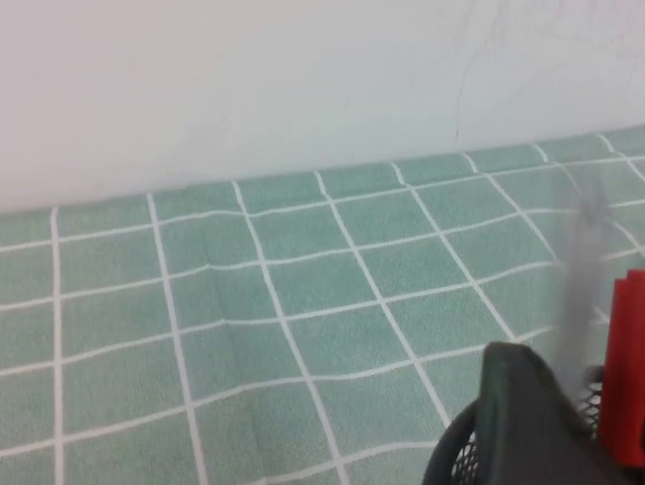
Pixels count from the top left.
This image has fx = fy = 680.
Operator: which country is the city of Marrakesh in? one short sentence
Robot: Marrakesh is in Morocco.
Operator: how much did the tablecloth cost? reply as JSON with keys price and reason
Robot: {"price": null, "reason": "can't tell the price from a photo"}
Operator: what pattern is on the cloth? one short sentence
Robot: It has a grid of white lines.
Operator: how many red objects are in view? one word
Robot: One
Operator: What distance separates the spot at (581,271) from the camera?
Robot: 13.8 inches
